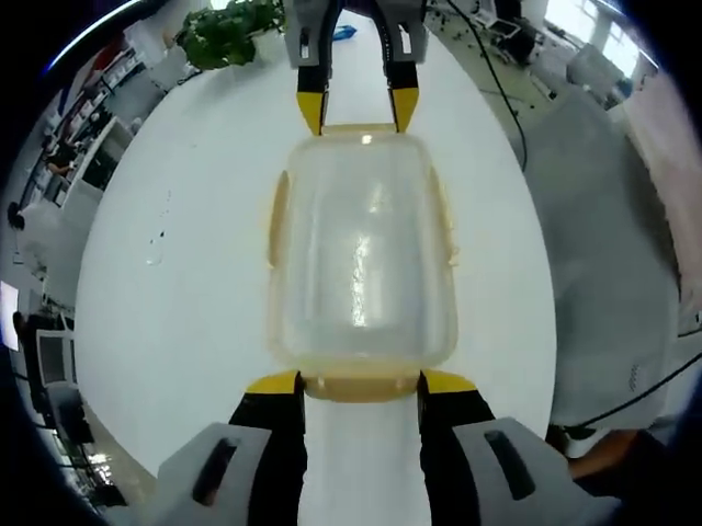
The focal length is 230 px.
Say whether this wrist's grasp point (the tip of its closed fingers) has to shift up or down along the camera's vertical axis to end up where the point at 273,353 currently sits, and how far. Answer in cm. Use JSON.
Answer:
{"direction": "down", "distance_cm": 4.8}

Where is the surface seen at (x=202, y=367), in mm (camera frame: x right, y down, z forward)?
(-199, 135, 226)

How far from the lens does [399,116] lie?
0.155 meters

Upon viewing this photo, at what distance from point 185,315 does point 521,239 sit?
451mm

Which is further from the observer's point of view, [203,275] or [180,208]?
[180,208]

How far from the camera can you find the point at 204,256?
27.1 cm

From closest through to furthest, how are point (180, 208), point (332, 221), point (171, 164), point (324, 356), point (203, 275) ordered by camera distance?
point (324, 356) < point (332, 221) < point (203, 275) < point (180, 208) < point (171, 164)

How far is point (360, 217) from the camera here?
0.637 ft

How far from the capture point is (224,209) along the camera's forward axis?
0.290 m

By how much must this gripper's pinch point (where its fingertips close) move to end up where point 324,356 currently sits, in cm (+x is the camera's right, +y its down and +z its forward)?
(-2.4, 2.3, 4.5)

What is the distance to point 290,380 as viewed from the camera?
91mm

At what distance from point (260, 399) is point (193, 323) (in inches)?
9.74

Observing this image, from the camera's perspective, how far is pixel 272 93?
37.9 cm

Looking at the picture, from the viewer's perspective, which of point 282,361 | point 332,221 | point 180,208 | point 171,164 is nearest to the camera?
point 332,221

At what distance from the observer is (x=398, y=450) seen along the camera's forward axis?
18.2 cm

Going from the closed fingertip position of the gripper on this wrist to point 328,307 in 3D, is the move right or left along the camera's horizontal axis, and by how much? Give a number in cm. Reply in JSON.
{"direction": "left", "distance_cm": 2.0}

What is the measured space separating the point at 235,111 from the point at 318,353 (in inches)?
20.18

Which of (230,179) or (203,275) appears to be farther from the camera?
(230,179)

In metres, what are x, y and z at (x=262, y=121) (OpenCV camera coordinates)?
(-0.176, -0.262, 0.346)

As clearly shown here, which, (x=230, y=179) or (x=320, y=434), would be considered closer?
(x=320, y=434)

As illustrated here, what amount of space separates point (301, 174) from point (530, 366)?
322 mm

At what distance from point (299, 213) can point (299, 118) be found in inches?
9.75

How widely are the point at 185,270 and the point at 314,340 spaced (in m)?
0.240

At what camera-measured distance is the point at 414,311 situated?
0.175 meters

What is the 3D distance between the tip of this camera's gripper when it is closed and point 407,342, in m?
0.062

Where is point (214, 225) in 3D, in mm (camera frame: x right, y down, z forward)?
(-205, -54, 285)

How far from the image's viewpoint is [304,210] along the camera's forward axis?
0.648 ft
